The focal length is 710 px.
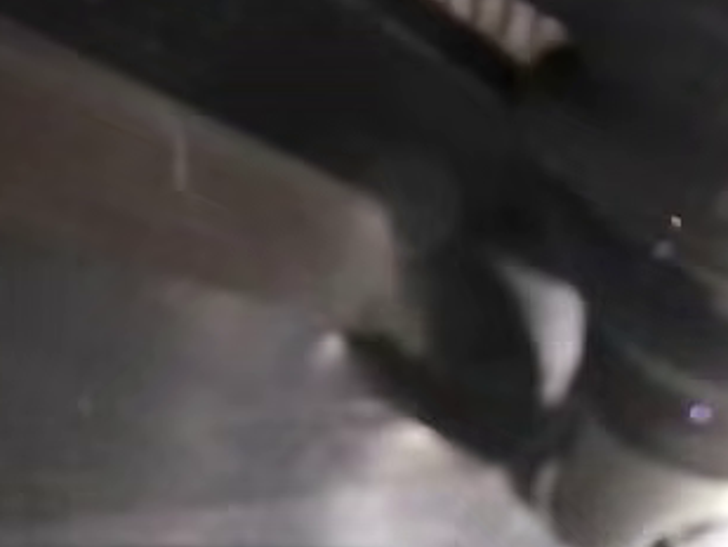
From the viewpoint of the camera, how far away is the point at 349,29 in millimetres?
82

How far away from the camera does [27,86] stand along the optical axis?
0.225 ft

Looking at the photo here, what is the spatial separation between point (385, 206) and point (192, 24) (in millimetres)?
27

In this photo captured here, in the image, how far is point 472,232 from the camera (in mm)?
90

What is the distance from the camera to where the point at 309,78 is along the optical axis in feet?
0.264

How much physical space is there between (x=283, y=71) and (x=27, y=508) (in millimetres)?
50

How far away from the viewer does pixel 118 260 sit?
73 millimetres

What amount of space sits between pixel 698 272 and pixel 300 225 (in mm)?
41

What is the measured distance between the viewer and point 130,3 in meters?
0.073

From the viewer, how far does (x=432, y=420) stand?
0.298 ft

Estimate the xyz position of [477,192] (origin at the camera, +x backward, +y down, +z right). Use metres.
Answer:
(-0.090, -0.009, 0.014)

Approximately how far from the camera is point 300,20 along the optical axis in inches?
3.13

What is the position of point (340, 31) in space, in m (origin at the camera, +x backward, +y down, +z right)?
(-0.082, -0.025, -0.002)

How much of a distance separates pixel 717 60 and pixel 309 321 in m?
0.048

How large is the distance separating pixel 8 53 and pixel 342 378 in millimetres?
46

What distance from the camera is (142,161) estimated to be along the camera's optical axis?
0.073 m

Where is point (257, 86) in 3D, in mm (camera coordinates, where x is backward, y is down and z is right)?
(-78, -18, -11)
